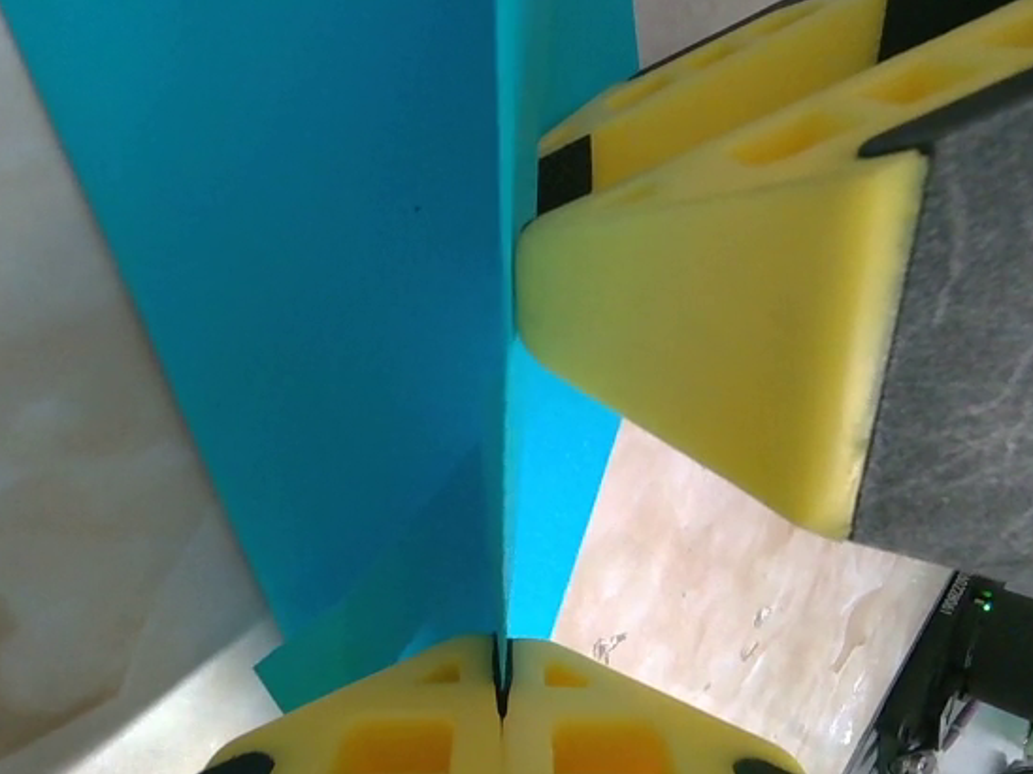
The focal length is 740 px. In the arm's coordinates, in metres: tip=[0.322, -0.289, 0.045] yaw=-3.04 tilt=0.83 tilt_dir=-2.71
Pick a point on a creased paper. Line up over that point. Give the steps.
Creased paper: at (323, 289)
Where the gripper would land: (429, 636)
Gap right in the picture: about -0.010 m
Gap up in the picture: about 0.048 m
Picture right, in the arm's axes = (cos(yaw), sin(yaw)) = (cos(-3.04), sin(-3.04)) = (-0.995, -0.101)
Picture up, in the arm's axes = (-sin(yaw), cos(yaw)) = (0.101, -0.995)
Move = gap right * picture right + gap up * picture up = -0.010 * (-0.995, -0.101) + 0.048 * (0.101, -0.995) = (0.015, -0.047) m
Goal = tip + move = (0.322, -0.289) + (0.015, -0.047) = (0.337, -0.336) m
Distance to move = sqrt(0.015^2 + (-0.047)^2) = 0.049 m
Already lined up (within 0.02 m)? 0.049 >= 0.02, so no
